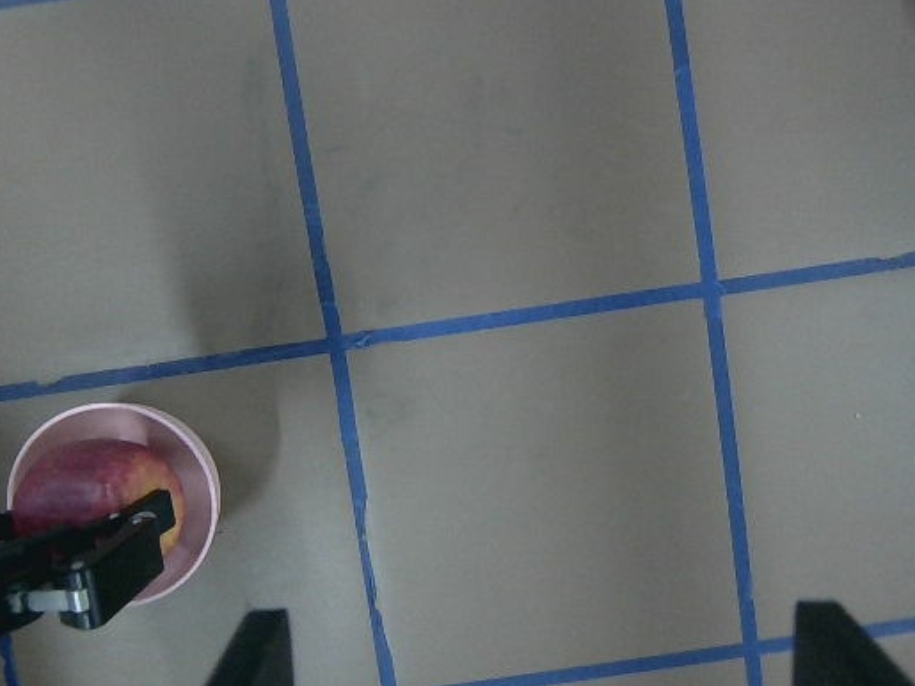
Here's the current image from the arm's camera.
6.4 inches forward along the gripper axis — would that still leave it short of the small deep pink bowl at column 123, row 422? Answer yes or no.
Yes.
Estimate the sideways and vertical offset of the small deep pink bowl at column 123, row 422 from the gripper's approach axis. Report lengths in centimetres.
Go 22.0 centimetres to the left and 3.0 centimetres down.
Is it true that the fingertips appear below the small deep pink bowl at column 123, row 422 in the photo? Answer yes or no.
Yes.
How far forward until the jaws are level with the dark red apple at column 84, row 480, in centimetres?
Approx. 26.5 centimetres.
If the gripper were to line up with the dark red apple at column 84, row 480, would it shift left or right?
My answer: left.
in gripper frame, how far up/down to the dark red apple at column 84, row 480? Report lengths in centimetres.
The TCP, moving up or down in the gripper's own frame to center on the dark red apple at column 84, row 480, needs to go 5.0 centimetres down.
